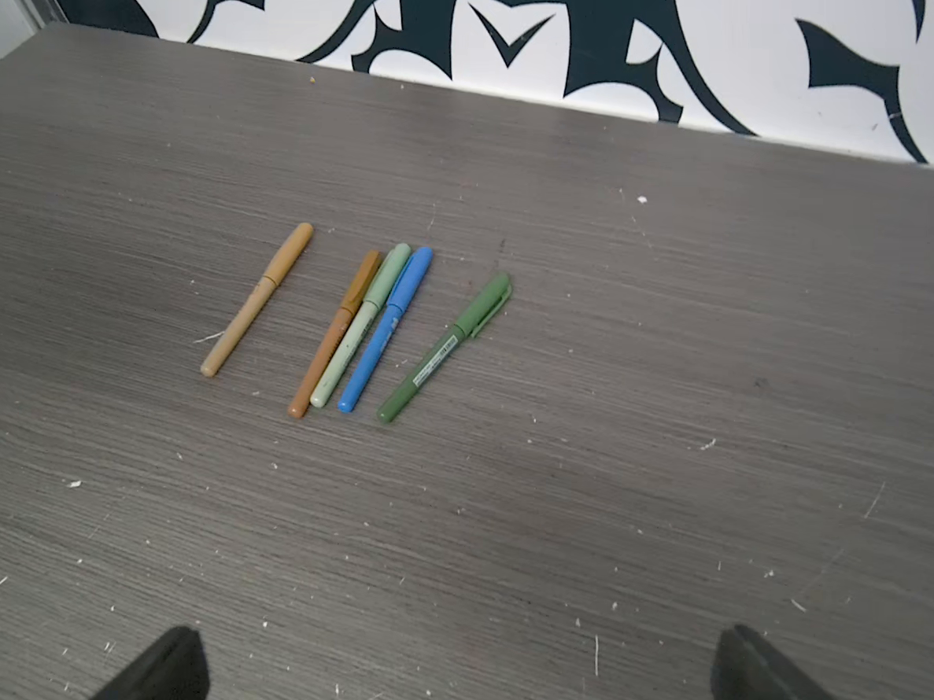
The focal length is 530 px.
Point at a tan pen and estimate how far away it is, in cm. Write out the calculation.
Location: (299, 237)
Opposite edges: (206, 375), (308, 223)
Apparent size = √((308 − 206)² + (375 − 223)²) = 183 px
Actual size ≈ 13.8 cm
Depth = focal length × actual size ÷ apparent size = 530 × 13.8 ÷ 183 = 40.0 cm
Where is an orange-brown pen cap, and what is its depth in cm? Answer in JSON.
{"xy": [372, 257], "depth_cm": 40.9}
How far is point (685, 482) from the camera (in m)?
0.32
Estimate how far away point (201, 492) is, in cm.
31.9
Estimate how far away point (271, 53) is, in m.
0.63
